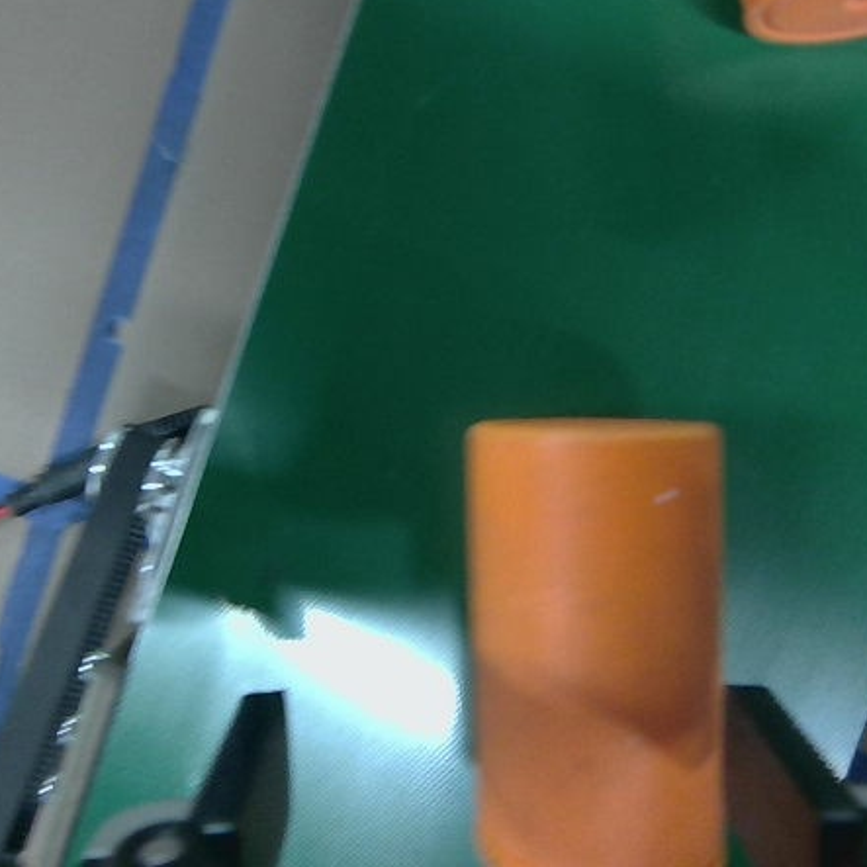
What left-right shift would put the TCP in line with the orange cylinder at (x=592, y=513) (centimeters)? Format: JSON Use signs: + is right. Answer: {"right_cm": 1.4}
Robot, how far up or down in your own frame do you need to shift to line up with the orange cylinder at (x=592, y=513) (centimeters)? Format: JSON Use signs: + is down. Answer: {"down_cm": -4.0}
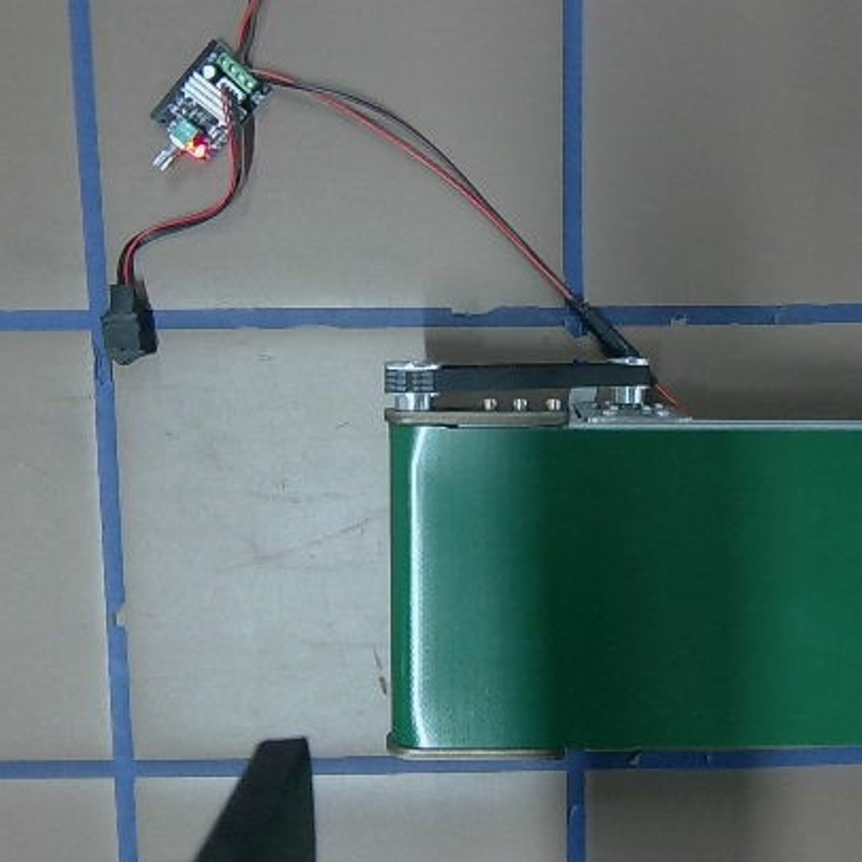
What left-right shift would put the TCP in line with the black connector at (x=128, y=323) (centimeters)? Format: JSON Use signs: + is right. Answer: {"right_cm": -21.0}
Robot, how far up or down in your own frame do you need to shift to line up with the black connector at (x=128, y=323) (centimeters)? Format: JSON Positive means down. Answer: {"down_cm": -6.0}
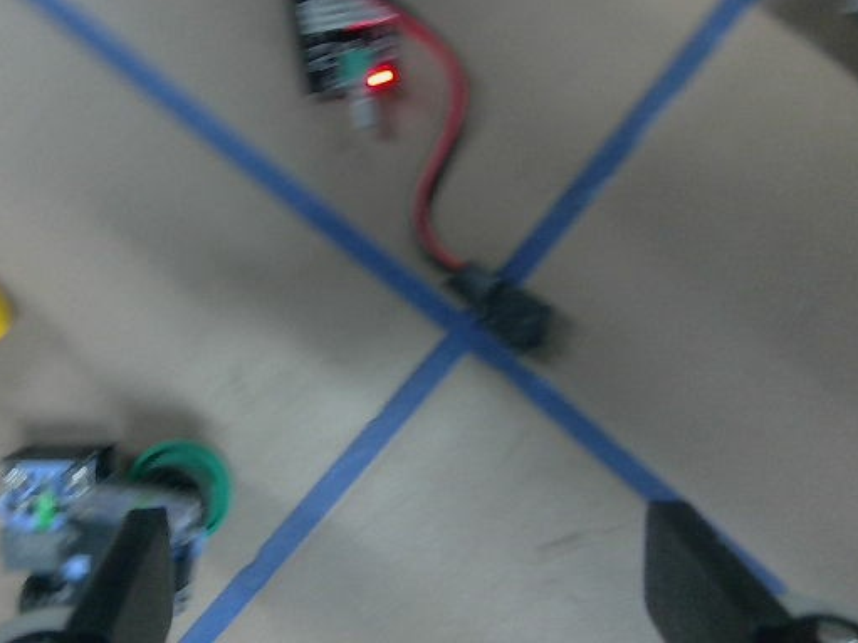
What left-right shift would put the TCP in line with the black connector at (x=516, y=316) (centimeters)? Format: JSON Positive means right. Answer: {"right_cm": 4.8}
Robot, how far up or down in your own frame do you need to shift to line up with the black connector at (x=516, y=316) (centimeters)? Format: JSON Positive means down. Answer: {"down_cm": -1.9}
